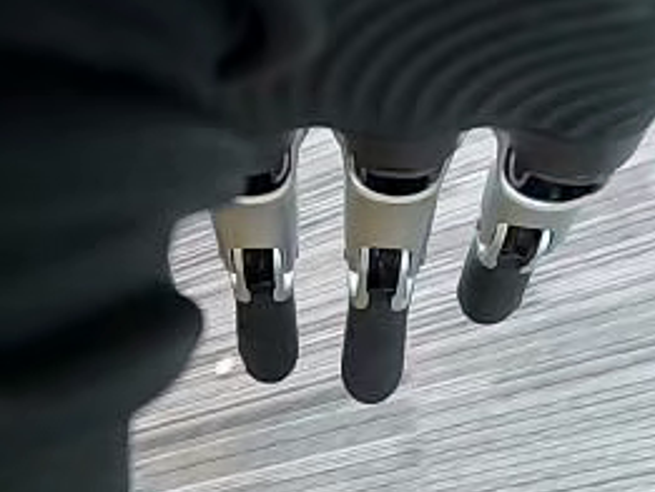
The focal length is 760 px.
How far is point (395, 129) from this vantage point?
0.081 meters

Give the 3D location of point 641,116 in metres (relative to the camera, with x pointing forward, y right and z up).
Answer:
(0.094, 0.037, 0.015)

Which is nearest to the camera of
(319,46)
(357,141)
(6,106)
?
(6,106)

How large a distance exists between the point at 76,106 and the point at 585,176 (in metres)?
0.089

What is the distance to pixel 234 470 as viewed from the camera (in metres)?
0.641

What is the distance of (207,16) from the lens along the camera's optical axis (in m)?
0.050

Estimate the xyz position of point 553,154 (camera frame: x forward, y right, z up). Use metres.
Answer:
(0.106, 0.030, 0.012)

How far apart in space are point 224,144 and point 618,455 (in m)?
0.537

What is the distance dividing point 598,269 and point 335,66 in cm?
56.3

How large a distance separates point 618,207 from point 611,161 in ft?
1.737

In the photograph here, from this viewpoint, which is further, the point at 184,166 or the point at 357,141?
the point at 357,141

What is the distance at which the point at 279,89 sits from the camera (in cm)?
6.5

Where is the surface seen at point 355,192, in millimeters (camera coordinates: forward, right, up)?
(132, 5, 9)

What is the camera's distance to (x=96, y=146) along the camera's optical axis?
4.8 centimetres

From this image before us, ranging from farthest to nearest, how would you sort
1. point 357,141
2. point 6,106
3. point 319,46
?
point 357,141
point 319,46
point 6,106

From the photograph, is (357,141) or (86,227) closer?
(86,227)

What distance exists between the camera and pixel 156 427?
692mm

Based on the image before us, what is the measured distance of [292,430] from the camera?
2.085ft

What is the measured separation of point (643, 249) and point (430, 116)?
21.75 inches

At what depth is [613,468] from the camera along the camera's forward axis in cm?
52.3

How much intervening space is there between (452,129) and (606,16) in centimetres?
2.0

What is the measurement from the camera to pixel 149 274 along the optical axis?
5.7 centimetres
